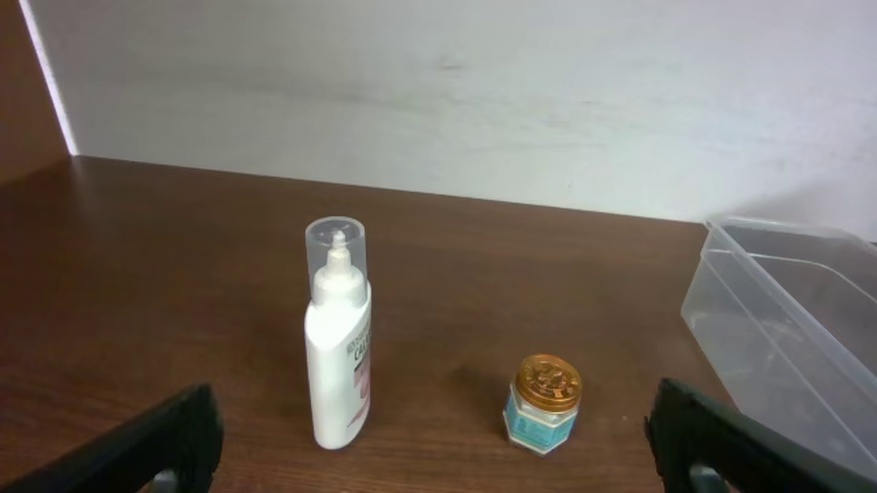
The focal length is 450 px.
Compute the position of the small gold-lidded jar relative to the camera in cm. Axis convention: x right, y down, z forward.
(5.9, 9.7, 26.3)
Along the camera's axes (x right, y down, z forward), how many cm is the white bottle from the gripper's fingertips in x, in y, and in z? Make each value positive if it lies on that axis's positive side of the fingertips.
(-5.1, -0.3, 13.0)
